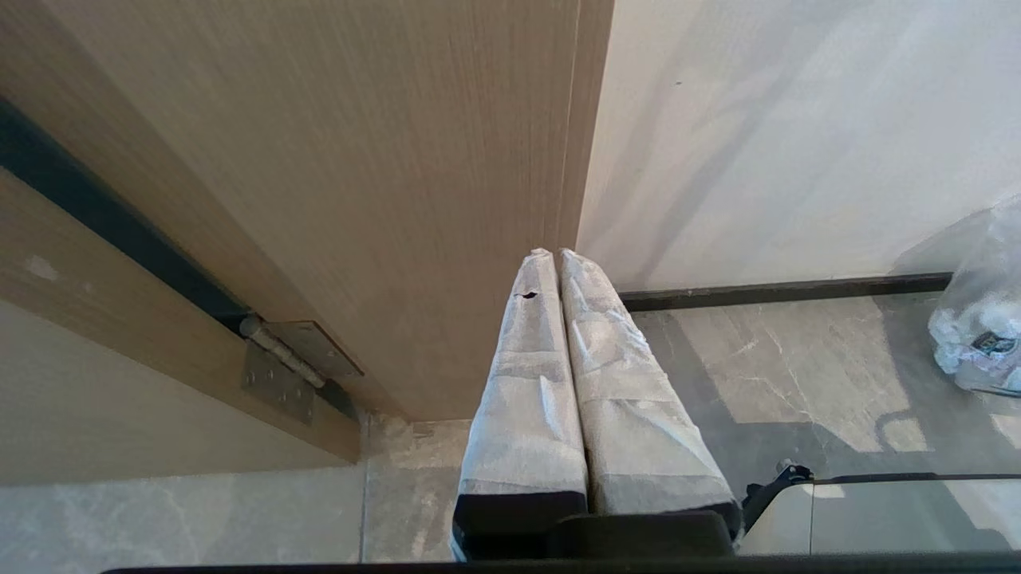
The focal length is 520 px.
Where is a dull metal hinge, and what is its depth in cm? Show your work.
Pixel: (271, 381)
Opposite edges: (265, 402), (288, 369)
Apparent span = sqrt((288 - 265)^2 + (402 - 369)^2) = 40 px
Physical span: about 3.9 cm
Distance from the camera = focal length * physical span / apparent span = 520 * 3.9 / 40 = 50.7 cm
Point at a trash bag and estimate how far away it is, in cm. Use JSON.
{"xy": [976, 316], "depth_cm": 69.9}
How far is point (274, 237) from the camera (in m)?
0.319
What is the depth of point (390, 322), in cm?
43.2
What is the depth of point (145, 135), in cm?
24.1
